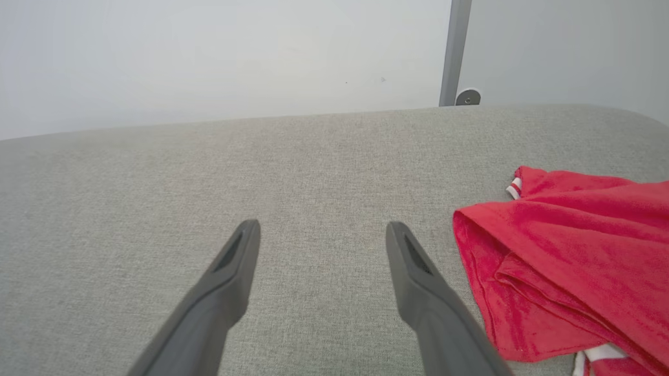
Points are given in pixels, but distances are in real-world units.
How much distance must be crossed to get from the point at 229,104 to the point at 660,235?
2.024 ft

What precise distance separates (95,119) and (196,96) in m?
0.250

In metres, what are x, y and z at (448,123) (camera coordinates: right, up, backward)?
(0.128, 0.074, -0.365)

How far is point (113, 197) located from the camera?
303 mm

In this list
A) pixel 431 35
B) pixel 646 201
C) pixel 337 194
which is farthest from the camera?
pixel 431 35

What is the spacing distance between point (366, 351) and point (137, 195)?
0.254m

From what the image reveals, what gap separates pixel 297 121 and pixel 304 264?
0.223 m

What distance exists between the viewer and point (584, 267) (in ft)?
0.598

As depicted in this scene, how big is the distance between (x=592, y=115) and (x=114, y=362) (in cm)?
50.5

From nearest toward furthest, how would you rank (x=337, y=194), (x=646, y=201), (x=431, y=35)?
1. (x=646, y=201)
2. (x=337, y=194)
3. (x=431, y=35)

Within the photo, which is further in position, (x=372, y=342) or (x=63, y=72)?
(x=63, y=72)

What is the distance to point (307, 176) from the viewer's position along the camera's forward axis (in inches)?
11.85

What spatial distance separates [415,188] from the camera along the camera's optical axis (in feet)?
0.920

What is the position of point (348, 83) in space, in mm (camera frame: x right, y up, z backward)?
(24, 192, -580)

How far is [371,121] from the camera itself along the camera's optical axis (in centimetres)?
38.6

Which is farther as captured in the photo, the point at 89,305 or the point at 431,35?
the point at 431,35

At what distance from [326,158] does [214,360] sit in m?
0.260

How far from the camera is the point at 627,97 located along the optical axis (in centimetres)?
63.8

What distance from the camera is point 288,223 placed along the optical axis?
259 millimetres

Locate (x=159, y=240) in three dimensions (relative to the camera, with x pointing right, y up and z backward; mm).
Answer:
(-145, -44, -257)

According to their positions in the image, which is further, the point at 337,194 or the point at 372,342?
the point at 337,194

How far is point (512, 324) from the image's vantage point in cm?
19.2

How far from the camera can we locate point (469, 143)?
32.8 centimetres
